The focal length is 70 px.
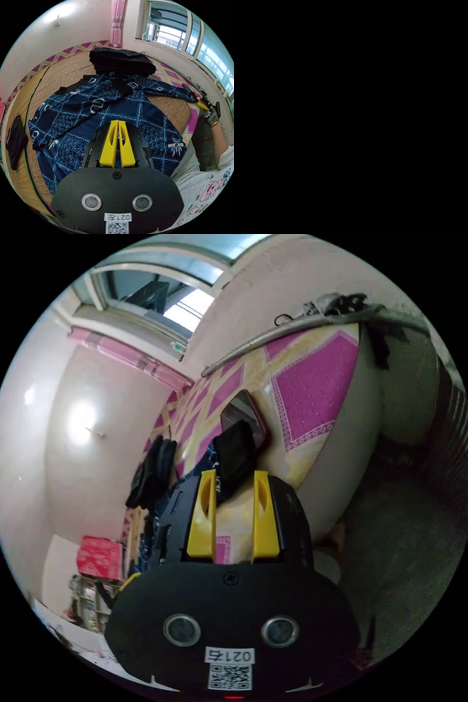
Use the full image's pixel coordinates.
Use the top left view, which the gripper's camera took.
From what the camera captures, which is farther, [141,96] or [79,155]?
[141,96]

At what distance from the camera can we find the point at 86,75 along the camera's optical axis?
12.84 inches

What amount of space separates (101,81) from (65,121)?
0.227 metres

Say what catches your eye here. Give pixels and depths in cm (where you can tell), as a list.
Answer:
- woven mat (64, 74): 41.0 cm
- black garment (15, 141)
- blue patterned long sleeve (103, 115): 21.3 cm

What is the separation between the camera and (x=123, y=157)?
0.064 meters

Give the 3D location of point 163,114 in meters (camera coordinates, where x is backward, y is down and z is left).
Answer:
(-0.216, -0.011, -0.158)

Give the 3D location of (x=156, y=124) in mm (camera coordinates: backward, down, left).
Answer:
(-198, 22, -119)

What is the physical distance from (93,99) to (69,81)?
0.860 ft

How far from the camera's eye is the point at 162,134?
0.603ft

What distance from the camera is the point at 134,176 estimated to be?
4.2cm

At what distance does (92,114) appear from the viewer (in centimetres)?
21.5

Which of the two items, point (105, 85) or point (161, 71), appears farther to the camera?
point (161, 71)

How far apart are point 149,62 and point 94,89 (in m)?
0.325

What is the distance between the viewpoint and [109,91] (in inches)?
10.59

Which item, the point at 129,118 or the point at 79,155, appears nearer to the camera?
the point at 79,155

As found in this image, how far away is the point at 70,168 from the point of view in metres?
0.129

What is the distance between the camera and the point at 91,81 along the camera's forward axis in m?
0.302

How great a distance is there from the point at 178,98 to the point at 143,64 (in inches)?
9.85
